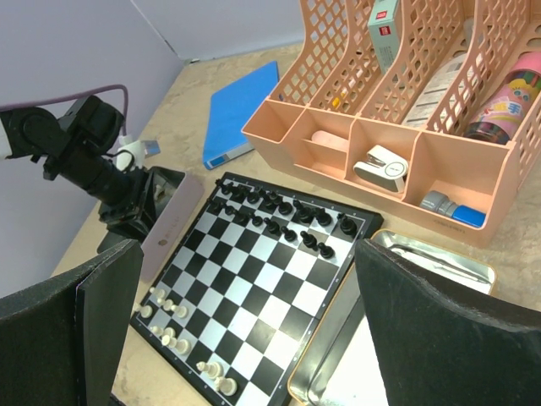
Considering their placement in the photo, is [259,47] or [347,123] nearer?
[347,123]

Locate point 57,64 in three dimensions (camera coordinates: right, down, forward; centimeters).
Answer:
(-44.5, -28.9, 74.2)

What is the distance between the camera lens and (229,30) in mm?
824

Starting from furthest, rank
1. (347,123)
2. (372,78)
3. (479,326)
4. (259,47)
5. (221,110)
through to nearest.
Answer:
1. (259,47)
2. (221,110)
3. (372,78)
4. (347,123)
5. (479,326)

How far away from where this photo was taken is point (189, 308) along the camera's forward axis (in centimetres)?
49.4

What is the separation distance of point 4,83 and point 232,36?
0.475 metres

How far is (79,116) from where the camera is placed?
484 millimetres

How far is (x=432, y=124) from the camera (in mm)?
387

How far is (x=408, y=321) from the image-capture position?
100mm

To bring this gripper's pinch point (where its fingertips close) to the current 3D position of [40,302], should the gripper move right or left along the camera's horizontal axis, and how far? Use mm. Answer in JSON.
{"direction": "left", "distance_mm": 42}

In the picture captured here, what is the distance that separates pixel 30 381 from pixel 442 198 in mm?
394

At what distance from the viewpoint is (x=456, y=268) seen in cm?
35.3

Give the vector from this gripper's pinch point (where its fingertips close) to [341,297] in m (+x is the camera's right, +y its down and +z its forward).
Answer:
(0.087, 0.085, 0.254)

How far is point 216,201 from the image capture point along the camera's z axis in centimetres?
57.6

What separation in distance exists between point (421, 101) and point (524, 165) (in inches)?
6.48

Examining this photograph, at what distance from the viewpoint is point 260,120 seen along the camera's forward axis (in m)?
0.543

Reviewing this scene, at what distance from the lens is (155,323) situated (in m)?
0.511

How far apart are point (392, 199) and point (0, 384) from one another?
389mm

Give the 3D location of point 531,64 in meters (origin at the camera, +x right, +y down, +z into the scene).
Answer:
(0.280, -0.149, 0.409)

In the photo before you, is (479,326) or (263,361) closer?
(479,326)

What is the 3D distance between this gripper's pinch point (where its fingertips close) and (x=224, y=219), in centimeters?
40.9

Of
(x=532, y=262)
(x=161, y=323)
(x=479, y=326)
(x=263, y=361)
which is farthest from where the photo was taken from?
(x=161, y=323)

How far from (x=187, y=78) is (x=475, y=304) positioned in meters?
0.928

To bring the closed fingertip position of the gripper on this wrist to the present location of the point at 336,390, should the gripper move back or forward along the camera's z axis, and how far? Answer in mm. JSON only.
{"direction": "forward", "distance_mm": 214}

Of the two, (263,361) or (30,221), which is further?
(30,221)

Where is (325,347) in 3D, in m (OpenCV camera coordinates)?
(0.057, 0.150, 0.382)

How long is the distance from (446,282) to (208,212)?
50.1cm
